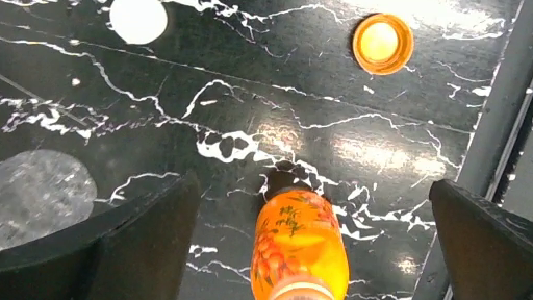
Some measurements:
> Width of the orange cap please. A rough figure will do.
Looks like 4cm.
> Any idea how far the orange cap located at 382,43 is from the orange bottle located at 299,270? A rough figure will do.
roughly 16cm
